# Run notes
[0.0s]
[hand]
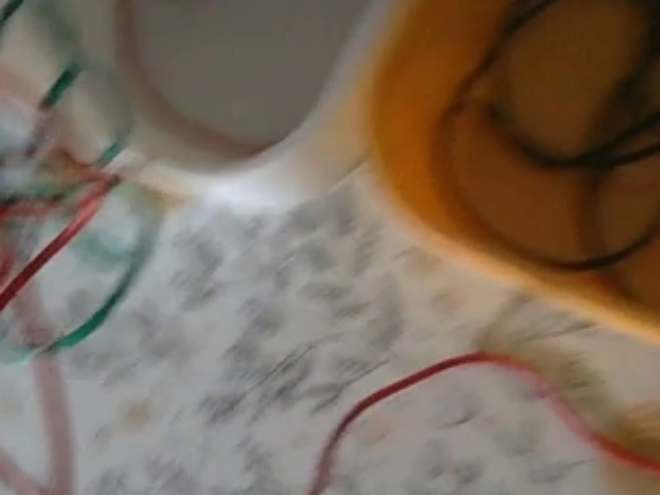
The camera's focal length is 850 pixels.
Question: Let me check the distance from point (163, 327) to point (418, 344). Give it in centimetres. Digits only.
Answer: 10.4

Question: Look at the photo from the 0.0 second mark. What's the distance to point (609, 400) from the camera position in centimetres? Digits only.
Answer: 28.4

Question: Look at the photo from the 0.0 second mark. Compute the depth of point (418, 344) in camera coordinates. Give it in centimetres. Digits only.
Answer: 30.8

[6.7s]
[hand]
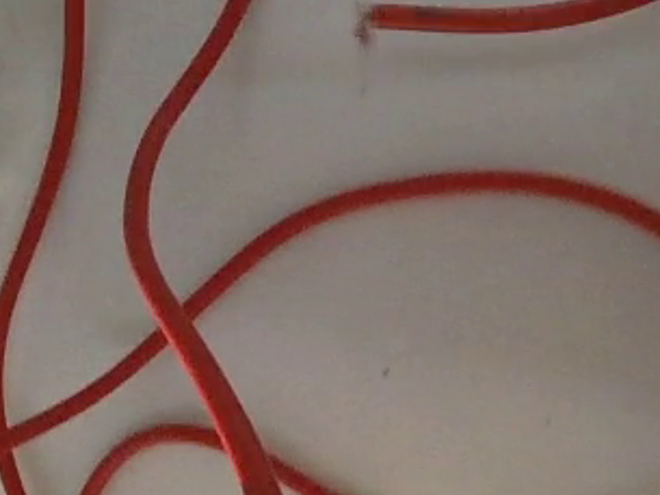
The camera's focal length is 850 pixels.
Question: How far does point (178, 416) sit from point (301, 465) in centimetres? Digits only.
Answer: 2.3

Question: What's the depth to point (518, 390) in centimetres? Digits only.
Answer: 12.3

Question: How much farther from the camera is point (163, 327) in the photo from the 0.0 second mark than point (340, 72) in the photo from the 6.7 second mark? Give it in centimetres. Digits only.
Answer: 20.8

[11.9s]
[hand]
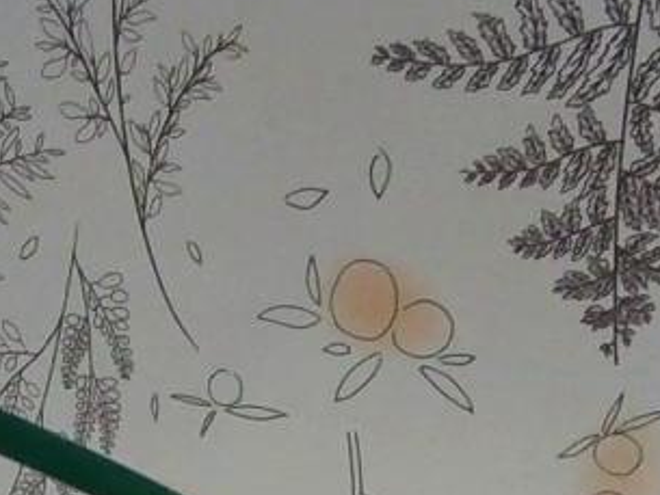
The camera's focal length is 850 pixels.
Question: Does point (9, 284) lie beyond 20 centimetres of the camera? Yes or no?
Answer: no

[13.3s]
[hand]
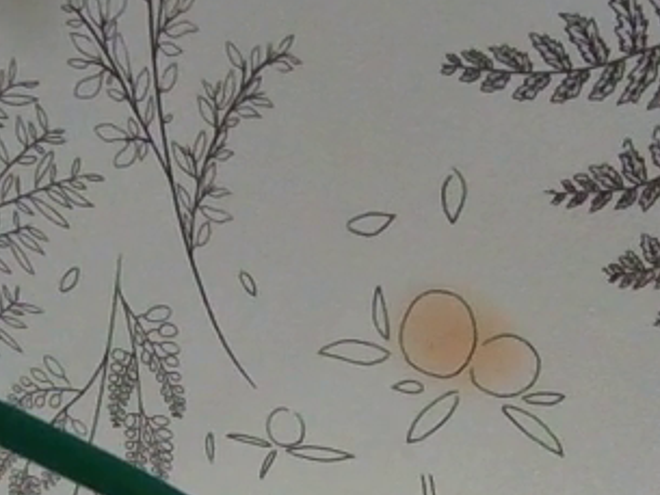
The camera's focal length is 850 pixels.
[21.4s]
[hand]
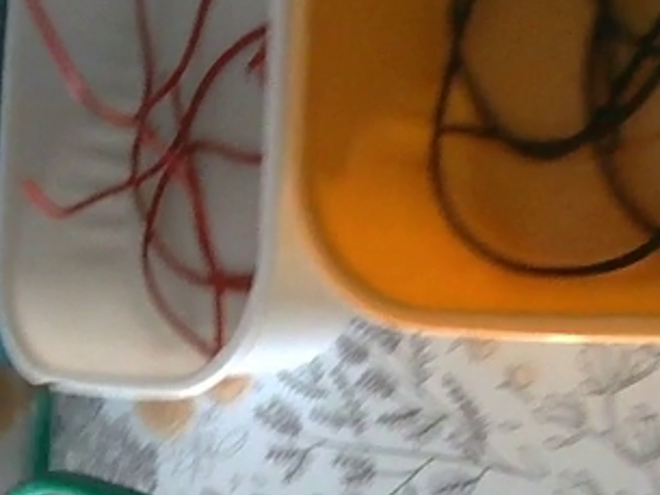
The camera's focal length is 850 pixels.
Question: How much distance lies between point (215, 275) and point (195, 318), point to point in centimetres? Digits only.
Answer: 2.1

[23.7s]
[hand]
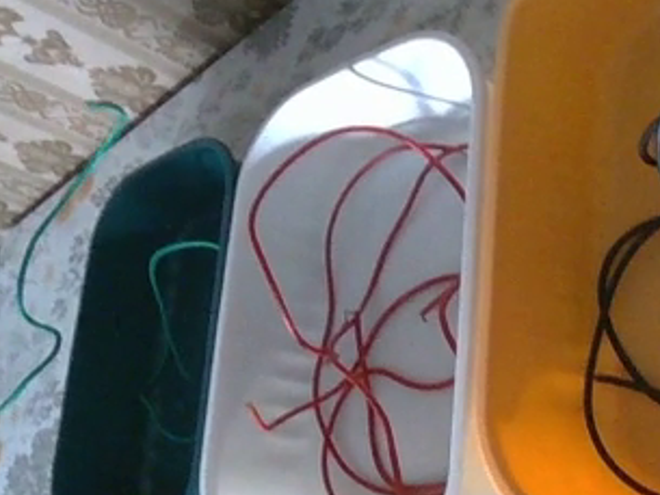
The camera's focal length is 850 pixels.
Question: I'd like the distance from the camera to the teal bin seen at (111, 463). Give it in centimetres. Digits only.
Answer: 54.2

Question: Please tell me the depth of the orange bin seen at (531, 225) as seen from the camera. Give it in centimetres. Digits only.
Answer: 33.7

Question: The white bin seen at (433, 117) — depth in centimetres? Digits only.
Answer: 44.5

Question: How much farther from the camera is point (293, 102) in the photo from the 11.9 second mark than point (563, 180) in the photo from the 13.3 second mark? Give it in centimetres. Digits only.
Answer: 2.2

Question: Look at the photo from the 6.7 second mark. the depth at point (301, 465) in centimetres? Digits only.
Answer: 13.3

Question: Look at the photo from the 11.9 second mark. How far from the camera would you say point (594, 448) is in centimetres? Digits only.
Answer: 12.2

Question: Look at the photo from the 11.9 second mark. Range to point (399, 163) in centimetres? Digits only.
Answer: 12.4

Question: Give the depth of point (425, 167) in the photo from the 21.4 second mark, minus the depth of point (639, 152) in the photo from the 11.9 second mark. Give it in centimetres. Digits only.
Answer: 16.5

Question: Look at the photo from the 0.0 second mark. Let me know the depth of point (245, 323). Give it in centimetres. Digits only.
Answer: 32.9

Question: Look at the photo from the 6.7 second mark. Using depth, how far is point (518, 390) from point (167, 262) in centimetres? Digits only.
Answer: 5.9

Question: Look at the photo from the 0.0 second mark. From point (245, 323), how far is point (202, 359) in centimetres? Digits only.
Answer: 2.2

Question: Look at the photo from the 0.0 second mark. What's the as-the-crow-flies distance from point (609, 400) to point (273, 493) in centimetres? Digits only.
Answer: 12.3

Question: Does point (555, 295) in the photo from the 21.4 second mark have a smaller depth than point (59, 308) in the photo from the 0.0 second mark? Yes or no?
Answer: yes

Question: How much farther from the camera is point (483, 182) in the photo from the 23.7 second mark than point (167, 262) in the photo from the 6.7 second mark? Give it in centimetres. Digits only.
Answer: 19.3

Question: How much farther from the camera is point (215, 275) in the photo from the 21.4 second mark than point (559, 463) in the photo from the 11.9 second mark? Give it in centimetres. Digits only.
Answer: 22.7

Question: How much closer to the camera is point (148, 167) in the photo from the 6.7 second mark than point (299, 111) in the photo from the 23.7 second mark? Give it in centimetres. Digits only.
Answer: 31.6

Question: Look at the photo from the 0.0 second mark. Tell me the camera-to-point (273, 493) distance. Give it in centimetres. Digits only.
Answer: 30.5

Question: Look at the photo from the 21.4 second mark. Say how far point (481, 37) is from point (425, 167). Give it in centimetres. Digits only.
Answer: 4.6

